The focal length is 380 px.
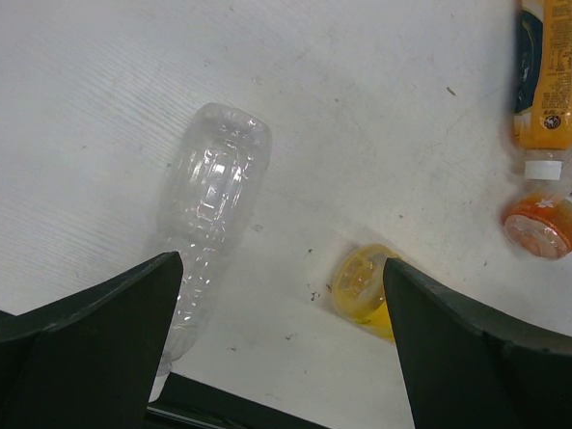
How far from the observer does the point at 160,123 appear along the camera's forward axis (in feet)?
0.943

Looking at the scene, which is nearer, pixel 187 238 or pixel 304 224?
pixel 187 238

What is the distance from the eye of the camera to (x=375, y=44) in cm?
33.5

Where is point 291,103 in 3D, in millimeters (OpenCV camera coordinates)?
(5, -92, 317)

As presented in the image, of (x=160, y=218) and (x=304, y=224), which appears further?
(x=304, y=224)

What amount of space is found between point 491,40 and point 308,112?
212 millimetres

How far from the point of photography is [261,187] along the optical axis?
0.317 meters

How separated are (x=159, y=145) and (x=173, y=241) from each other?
75 mm

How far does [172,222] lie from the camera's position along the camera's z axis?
0.297 metres

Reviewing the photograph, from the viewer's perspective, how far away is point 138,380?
11.3 centimetres

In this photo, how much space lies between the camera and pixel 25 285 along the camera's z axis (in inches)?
10.70

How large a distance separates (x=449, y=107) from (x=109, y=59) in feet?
0.982

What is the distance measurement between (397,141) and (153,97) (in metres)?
0.214

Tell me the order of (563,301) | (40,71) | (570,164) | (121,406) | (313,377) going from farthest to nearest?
(563,301) → (570,164) → (313,377) → (40,71) → (121,406)

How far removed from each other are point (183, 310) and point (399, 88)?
27.3 cm

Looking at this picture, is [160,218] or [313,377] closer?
[160,218]

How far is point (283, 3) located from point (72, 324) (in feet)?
0.985

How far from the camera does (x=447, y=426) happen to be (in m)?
0.087

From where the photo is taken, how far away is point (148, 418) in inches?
12.38

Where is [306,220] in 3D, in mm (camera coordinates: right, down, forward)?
(18, 5, 332)

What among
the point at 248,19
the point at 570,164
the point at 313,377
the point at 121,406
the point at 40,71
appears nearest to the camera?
the point at 121,406

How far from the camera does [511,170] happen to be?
39.8cm

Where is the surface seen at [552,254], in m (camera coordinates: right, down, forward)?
(0.264, 0.040, 0.366)
